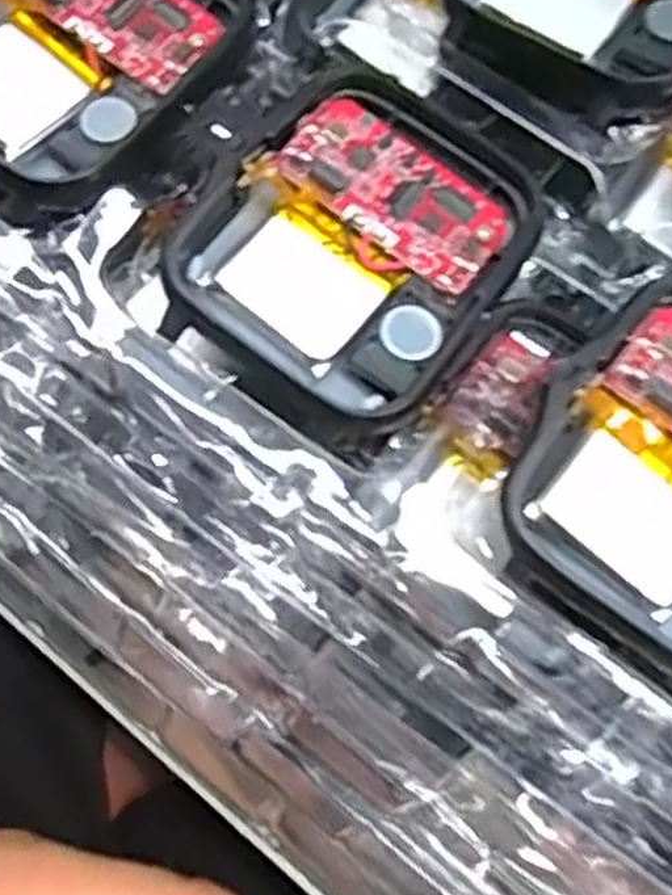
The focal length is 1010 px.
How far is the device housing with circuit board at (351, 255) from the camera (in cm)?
12.8
